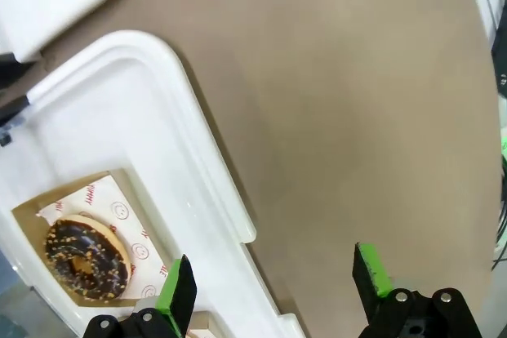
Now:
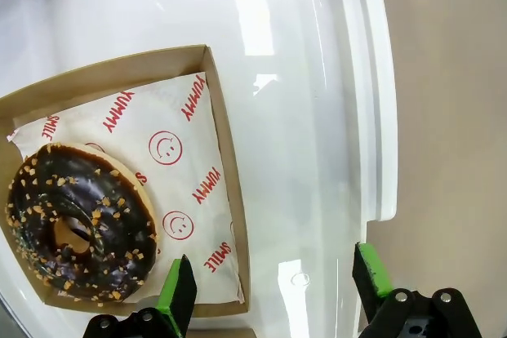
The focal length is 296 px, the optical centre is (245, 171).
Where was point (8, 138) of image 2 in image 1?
[38, 215]
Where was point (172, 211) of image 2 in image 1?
[134, 243]
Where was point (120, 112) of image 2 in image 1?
[91, 194]
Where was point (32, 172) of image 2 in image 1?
[53, 236]
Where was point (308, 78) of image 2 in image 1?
[182, 160]
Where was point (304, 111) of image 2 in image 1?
[187, 179]
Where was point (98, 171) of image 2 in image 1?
[85, 231]
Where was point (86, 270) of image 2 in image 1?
[92, 283]
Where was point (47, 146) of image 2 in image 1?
[58, 221]
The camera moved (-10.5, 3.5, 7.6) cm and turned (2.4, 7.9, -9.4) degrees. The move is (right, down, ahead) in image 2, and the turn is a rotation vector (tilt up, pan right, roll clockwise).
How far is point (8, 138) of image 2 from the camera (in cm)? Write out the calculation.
Same point in image 1: (38, 215)
Lens distortion: too large to triangulate
Estimated depth ≈ 13.2 cm
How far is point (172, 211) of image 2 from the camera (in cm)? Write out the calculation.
Same point in image 1: (134, 243)
Lens distortion: too large to triangulate
Estimated depth ≈ 15.5 cm
